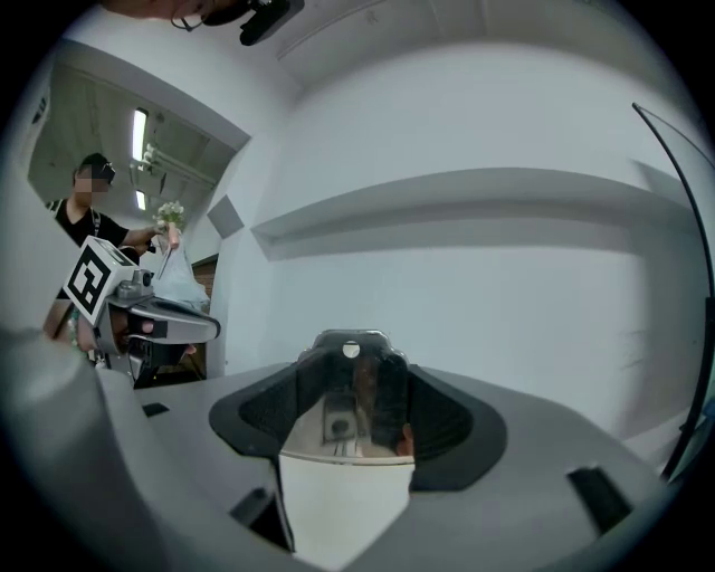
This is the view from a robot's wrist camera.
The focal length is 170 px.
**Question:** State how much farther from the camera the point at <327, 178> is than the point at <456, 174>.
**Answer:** It's 0.210 metres deeper.

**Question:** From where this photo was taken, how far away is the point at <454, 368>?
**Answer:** Close to 0.432 metres.

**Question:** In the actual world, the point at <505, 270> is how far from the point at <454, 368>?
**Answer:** About 0.326 metres.

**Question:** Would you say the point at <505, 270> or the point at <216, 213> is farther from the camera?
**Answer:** The more distant is the point at <216, 213>.

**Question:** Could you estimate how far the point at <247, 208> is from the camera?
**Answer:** Approximately 0.811 metres.

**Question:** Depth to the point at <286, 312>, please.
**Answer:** Approximately 0.810 metres.

